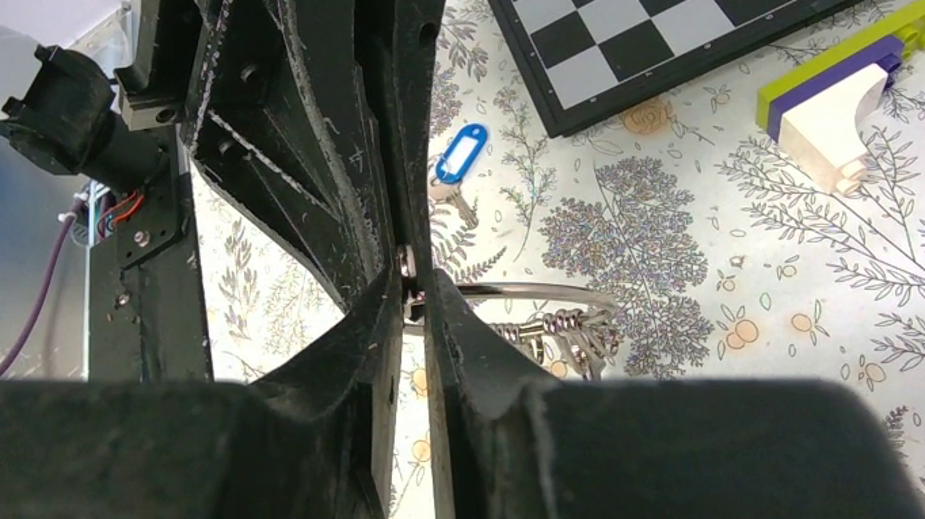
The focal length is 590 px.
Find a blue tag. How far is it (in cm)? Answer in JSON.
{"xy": [467, 144], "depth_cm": 41.2}
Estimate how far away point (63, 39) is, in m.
0.764
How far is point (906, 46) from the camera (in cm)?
29.8
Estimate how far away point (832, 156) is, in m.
0.277
